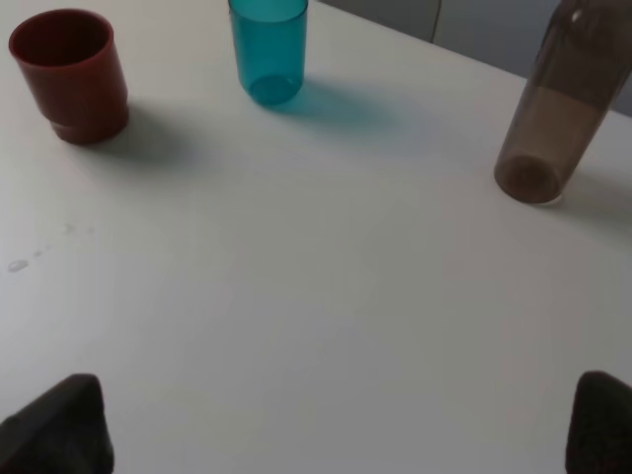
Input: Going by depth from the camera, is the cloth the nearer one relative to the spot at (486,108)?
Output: not in frame
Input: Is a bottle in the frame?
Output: yep
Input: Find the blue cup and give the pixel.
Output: (268,47)
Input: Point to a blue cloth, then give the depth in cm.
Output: blue cloth not visible
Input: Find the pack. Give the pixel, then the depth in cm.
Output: pack not found
